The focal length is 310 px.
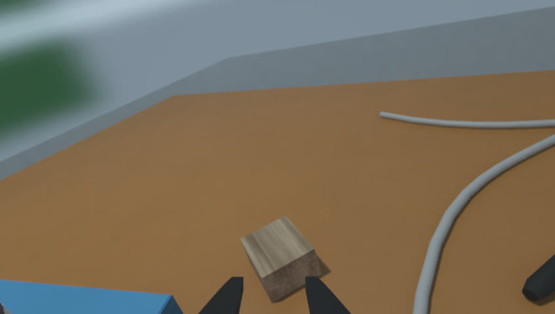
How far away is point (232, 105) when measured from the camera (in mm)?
607

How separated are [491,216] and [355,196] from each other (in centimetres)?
9.6

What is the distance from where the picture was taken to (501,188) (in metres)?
0.232

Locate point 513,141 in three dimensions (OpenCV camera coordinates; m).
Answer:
(0.208, -0.014, 0.277)

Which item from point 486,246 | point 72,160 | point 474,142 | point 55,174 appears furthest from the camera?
point 72,160

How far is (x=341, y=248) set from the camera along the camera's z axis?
0.721 ft

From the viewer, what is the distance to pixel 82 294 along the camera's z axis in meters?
0.166

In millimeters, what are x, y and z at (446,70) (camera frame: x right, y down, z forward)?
(1316, -672, 2455)

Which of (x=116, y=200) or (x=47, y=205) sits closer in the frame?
(x=116, y=200)

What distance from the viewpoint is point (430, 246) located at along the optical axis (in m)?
0.195

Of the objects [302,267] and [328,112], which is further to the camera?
[328,112]

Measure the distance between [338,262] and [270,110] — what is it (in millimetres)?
347

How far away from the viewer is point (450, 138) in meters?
0.308

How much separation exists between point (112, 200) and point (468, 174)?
1.232 feet

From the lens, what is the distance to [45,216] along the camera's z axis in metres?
0.386

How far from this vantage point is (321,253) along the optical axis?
0.221 meters

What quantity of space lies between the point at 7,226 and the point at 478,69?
2.735m
